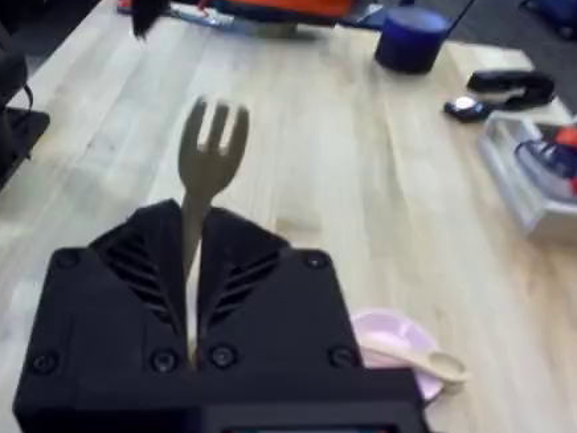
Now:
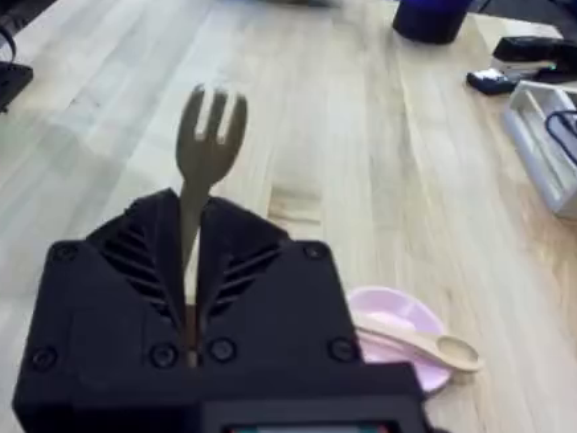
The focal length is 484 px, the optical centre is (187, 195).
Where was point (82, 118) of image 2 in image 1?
[99, 161]
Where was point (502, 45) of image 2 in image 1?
[474, 80]
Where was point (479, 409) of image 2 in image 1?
[468, 415]
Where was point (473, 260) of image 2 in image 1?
[457, 281]
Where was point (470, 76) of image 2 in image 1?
[447, 105]
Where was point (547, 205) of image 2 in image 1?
[519, 229]
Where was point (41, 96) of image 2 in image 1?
[59, 140]
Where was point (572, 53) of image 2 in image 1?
[538, 82]
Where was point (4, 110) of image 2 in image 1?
[28, 156]
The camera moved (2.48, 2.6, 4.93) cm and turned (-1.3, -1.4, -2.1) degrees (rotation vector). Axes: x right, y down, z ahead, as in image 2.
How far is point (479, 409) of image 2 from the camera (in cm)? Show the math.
Same point in image 1: (468, 415)
Lens distortion: small
With the camera's turn undone = (468, 415) rotated by (1.3, 1.4, 2.1) degrees = (473, 415)
Disparity in x = 473 − 479 = -6 px, too small to triangulate
Depth ≈ 29.7 cm
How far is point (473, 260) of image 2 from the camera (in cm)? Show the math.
Same point in image 1: (457, 281)
Lens distortion: small
With the camera's turn undone = (457, 281) rotated by (1.3, 1.4, 2.1) degrees = (468, 281)
Disparity in y = 281 − 260 = 21 px
Pixels from centre = 281 − 195 = 86 px
Depth = (focal length × move down − pixels from centre × move ahead) ÷ disparity = (484 × 2.6 − 86 × 4.93) ÷ 21 = (1258.4 − 423.98) ÷ 21 = 834.42 ÷ 21 = 39.7 cm
